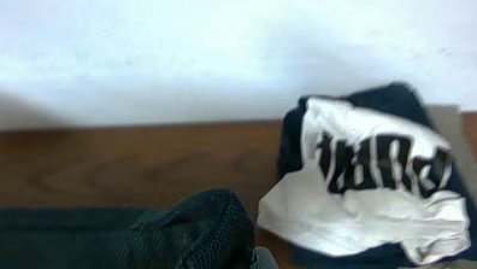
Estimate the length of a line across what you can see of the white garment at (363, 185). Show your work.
Actual span ≈ 20.3 cm
Opposite edges: (302, 168), (466, 215)
Span in the image = √((466 − 302)² + (215 − 168)²) = 171 px
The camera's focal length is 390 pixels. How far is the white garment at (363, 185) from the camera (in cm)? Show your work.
Depth = focal length × actual span ÷ span in the image = 390 × 20.3 ÷ 171 = 46.3 cm
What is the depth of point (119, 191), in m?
0.618
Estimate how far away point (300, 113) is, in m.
0.563
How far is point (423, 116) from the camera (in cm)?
56.8
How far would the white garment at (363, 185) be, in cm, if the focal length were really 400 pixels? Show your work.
Depth = focal length × actual span ÷ span in the image = 400 × 20.3 ÷ 171 = 47.5 cm
